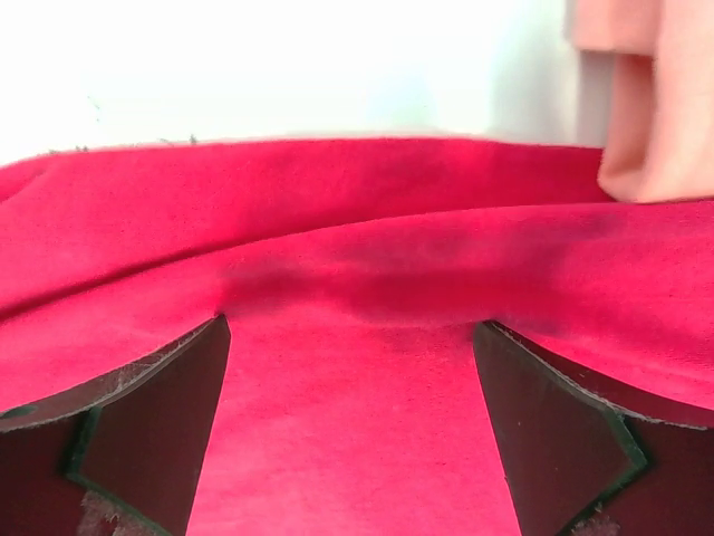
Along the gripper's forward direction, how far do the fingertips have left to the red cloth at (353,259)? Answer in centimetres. About 1.4 cm.
